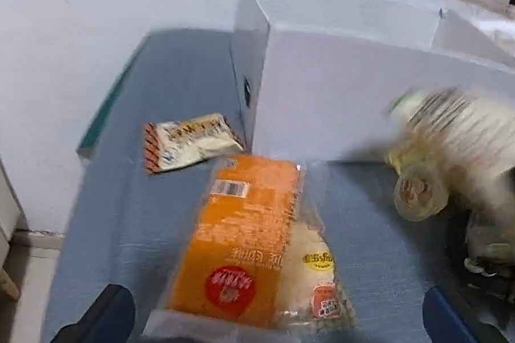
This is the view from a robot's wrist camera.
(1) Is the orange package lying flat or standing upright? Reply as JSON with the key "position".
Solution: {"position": "lying flat"}
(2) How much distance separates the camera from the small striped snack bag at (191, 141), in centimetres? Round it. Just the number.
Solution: 27
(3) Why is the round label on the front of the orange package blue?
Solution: The round label on the orange package is actually red, not blue.
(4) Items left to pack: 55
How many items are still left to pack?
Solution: There are 55 items left to pack.
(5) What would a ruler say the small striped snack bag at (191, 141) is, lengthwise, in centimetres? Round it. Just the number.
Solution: 8
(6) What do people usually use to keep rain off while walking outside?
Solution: An umbrella
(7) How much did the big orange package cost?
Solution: I can't tell the price of the orange package from the photo.
